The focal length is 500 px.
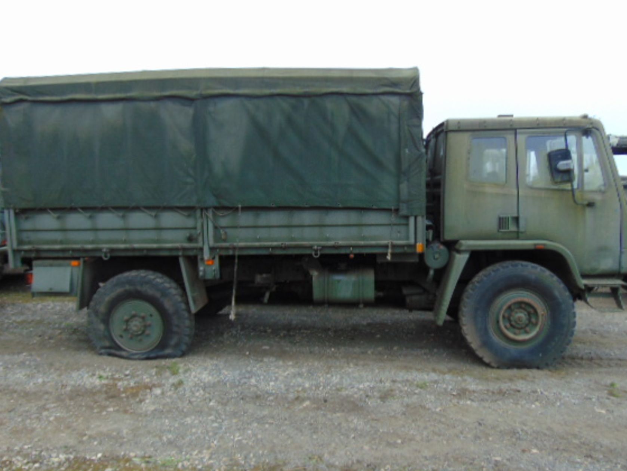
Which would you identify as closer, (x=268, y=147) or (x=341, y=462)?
(x=341, y=462)

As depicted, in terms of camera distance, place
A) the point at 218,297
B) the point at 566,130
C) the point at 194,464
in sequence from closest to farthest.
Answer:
the point at 194,464 < the point at 566,130 < the point at 218,297

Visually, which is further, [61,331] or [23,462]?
[61,331]

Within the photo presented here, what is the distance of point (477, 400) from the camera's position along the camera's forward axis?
425 centimetres

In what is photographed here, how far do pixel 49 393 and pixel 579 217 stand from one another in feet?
17.5

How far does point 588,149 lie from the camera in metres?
5.00

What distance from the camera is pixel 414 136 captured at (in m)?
4.99

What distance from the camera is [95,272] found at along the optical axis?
5.54 metres

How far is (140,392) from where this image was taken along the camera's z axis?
447 centimetres

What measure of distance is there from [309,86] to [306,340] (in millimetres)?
3053

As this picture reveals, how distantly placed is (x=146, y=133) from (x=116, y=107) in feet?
1.31

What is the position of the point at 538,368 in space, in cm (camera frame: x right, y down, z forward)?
(229, 134, 503)

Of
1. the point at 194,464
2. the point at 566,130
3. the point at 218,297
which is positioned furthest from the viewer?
the point at 218,297

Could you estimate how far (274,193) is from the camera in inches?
200

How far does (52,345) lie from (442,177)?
16.2 feet

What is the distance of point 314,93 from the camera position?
501 centimetres

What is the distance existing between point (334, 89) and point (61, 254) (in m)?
3.32

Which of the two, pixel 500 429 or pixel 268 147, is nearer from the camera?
pixel 500 429

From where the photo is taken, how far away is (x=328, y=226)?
16.8 feet

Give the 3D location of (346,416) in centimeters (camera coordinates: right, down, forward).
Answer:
(26, 144, 397)

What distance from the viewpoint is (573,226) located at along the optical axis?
504cm

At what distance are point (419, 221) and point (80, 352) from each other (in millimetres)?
4042

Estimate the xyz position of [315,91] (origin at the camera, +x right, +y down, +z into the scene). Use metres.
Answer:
(0.02, -1.45, 5.01)
